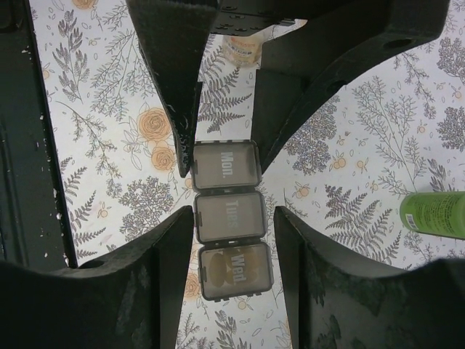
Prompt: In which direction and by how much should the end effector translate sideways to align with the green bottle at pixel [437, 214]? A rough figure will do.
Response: Right by 8 in

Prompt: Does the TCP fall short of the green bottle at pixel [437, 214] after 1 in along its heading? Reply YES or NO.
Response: YES

